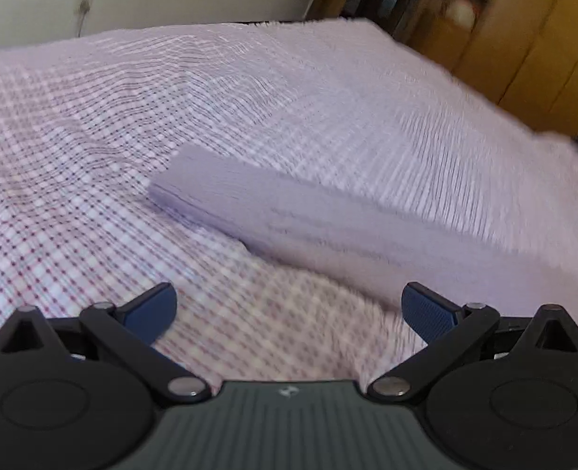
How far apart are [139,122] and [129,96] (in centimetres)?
4.1

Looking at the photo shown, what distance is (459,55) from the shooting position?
2356 millimetres

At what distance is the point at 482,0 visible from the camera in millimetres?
2079

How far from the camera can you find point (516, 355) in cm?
6.3

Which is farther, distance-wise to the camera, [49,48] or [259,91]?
[259,91]

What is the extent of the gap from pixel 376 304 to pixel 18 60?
0.404m

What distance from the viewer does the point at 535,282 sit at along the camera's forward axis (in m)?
0.365

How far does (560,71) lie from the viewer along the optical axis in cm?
201.0

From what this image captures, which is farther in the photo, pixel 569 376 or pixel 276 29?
pixel 276 29

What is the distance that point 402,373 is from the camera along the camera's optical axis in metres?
0.068

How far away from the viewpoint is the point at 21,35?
86.6cm

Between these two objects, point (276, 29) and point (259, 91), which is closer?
point (259, 91)

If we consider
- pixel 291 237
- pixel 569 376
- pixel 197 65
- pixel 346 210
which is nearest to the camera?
pixel 569 376

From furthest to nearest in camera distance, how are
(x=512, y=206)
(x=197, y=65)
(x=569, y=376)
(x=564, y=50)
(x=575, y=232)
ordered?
1. (x=564, y=50)
2. (x=575, y=232)
3. (x=512, y=206)
4. (x=197, y=65)
5. (x=569, y=376)

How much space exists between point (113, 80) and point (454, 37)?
292.5 cm

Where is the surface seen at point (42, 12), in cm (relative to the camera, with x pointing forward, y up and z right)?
(88.1, 81.8, -94.9)

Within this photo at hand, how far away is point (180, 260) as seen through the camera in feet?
0.671

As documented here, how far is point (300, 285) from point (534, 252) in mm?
398

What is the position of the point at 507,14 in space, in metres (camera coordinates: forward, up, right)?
(1.951, 1.690, 1.738)

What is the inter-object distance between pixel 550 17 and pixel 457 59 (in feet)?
3.161

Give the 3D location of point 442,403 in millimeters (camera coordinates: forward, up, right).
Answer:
(57, -33, 29)

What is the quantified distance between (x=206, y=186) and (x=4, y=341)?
0.203 metres

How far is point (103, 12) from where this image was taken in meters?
1.164
